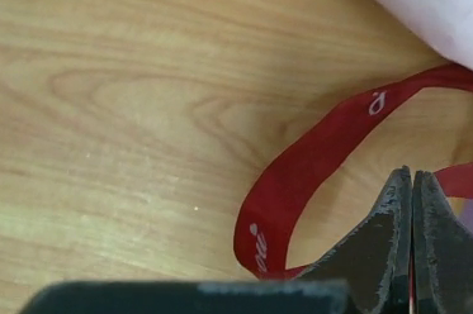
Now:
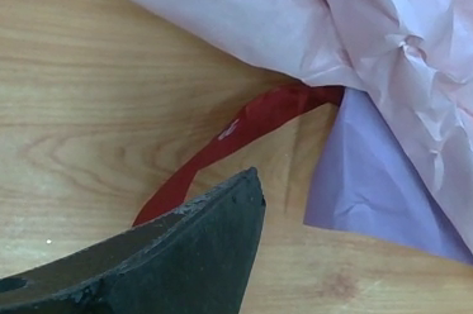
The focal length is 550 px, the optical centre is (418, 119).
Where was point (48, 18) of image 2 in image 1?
out of view
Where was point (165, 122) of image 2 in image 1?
[329, 103]
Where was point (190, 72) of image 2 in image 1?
[363, 55]
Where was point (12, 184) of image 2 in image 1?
[172, 140]
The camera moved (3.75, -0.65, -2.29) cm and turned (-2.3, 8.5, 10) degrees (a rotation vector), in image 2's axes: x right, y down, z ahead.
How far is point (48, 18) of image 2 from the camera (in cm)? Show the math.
Same point in image 1: out of view, so can't triangulate
Depth by eye ≈ 20.0 cm
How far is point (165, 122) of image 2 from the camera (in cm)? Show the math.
Same point in image 1: (329, 103)
Lens distortion: small
Corrected for the turn = (329, 103) rotated by (2.3, -8.5, -10) degrees = (239, 104)
Parallax in x = 239 - 165 = 74 px
Pixels from centre = 239 - 418 = -179 px
Depth = (focal length · move right - pixels from centre · move ahead) / parallax = (550 · 3.75 - (-179) · (-2.29)) / 74 = (2062.5 - 409.91) / 74 = 1652.59 / 74 = 22.3 cm
